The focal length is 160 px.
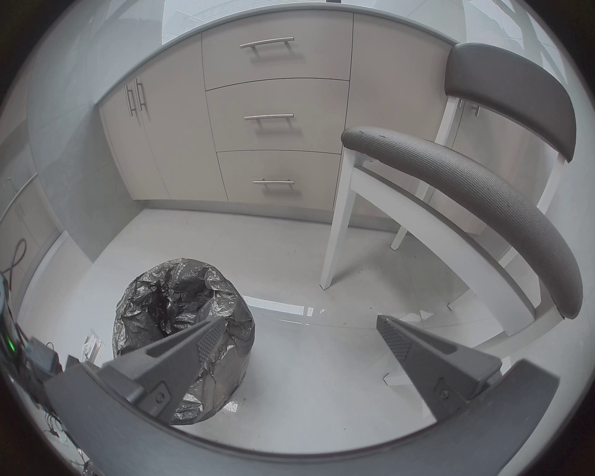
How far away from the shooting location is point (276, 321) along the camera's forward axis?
0.428 meters

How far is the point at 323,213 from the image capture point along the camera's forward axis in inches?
28.24

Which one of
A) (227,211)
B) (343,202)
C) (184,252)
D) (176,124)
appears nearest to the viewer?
(343,202)

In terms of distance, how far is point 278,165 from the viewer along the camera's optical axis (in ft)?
1.752

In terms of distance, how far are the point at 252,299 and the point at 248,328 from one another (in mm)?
278

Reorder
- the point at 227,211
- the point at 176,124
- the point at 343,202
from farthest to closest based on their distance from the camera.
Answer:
the point at 227,211
the point at 176,124
the point at 343,202

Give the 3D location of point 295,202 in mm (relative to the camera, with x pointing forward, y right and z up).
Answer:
(631, -9, 144)

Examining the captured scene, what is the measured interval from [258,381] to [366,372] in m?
0.275

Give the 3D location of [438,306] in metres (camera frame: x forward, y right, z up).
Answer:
(0.433, 0.504, -0.244)

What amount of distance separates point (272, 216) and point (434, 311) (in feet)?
2.586

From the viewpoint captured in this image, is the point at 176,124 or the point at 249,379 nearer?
the point at 249,379

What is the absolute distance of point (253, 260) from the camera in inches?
23.11

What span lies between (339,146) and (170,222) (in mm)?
921

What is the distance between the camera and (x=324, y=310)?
455 mm

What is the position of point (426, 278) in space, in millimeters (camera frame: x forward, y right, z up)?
(521, 512, -158)

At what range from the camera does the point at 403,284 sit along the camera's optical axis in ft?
1.671

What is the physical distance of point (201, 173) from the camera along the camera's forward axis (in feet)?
1.932

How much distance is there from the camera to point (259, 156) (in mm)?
515

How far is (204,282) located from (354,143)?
0.309 m

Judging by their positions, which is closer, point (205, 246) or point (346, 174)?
point (346, 174)

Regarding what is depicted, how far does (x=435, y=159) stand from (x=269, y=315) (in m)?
0.494

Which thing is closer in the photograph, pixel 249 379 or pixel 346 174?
pixel 346 174

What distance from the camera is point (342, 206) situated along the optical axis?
0.296 meters
